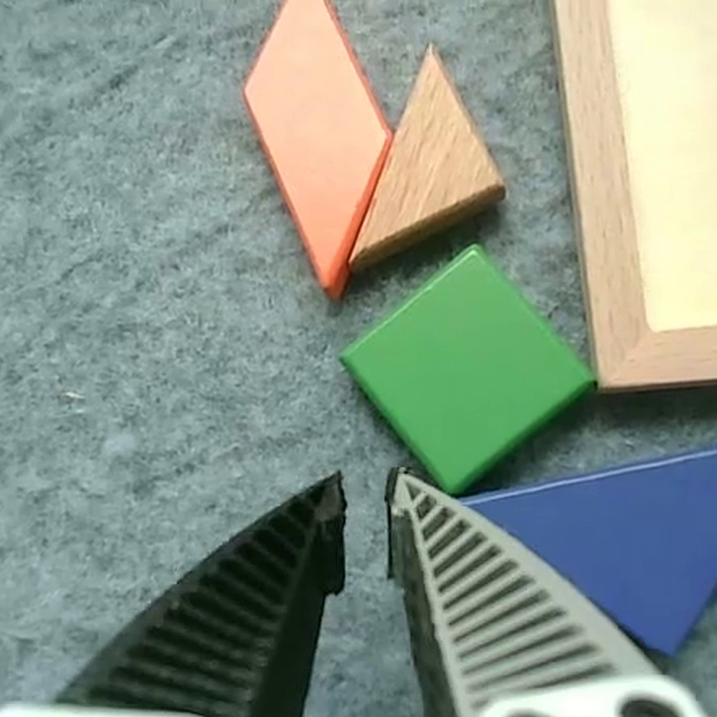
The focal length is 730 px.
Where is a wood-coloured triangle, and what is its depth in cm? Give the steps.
Position in the image: (429, 163)
Edge pixels: (388, 158), (501, 199)
Size in pixels = √((501 - 388)² + (199 - 158)²) = 120 px
True size ≈ 2.4 cm
Depth = focal length × true size / size in pixels = 730 × 2.4 / 120 = 14.6 cm
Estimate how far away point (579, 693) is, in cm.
7.7
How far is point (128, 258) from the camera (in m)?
0.165
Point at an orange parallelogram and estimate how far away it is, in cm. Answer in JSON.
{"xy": [317, 132], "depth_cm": 15.1}
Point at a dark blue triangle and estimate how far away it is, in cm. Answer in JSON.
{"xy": [644, 526], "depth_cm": 12.9}
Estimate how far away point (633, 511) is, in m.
0.129
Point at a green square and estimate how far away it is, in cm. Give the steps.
Position in the image: (466, 365)
Edge pixels: (407, 299), (524, 440)
Size in pixels = √((524 - 407)² + (440 - 299)²) = 183 px
True size ≈ 3.5 cm
Depth = focal length × true size / size in pixels = 730 × 3.5 / 183 = 14.0 cm
